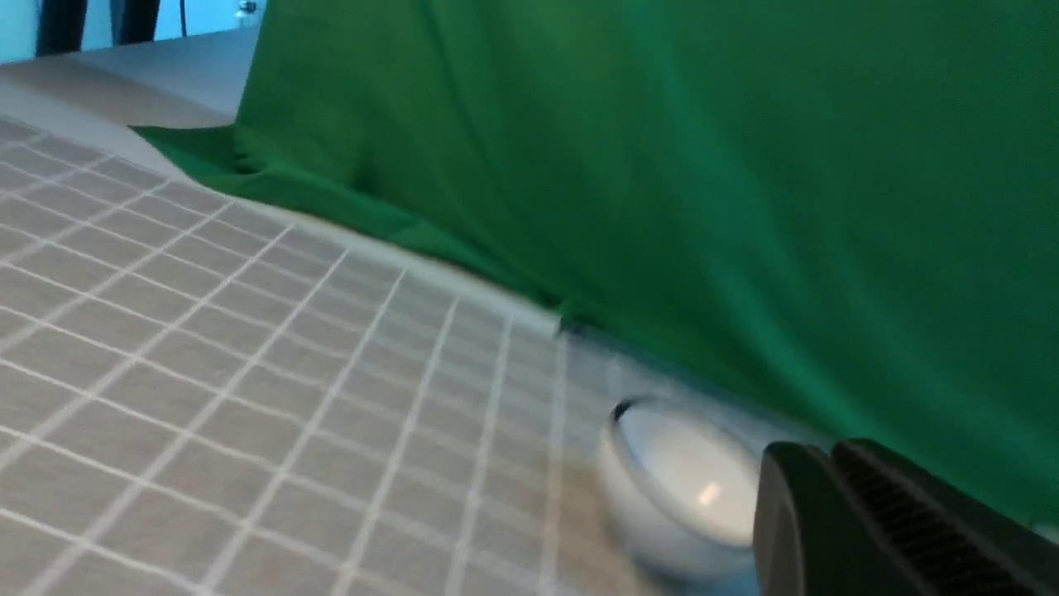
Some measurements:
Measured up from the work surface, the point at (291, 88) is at 8.2 centimetres.
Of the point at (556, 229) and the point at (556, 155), the point at (556, 155) is higher.
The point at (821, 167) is 22.2 centimetres above the work surface.
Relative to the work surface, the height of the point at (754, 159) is 20.3 centimetres.
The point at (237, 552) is 0.0 centimetres above the work surface.
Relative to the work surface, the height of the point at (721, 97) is 23.3 centimetres.
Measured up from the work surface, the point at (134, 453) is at 0.0 centimetres.
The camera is 23.5 centimetres above the work surface.
